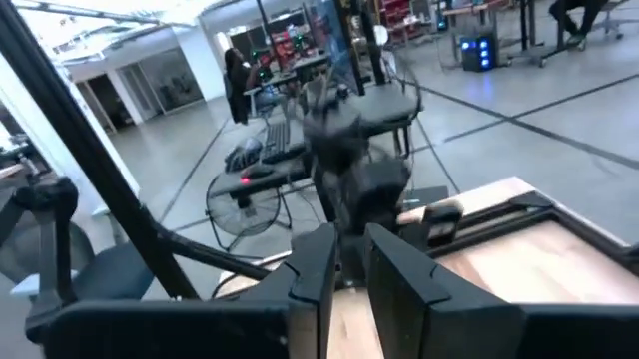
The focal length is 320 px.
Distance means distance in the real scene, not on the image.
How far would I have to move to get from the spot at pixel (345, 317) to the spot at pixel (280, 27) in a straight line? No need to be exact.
~4.9 meters
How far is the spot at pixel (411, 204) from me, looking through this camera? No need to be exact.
~1.9 meters
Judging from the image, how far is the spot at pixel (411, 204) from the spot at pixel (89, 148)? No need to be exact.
~1.7 meters
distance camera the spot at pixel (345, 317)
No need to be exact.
~0.6 meters
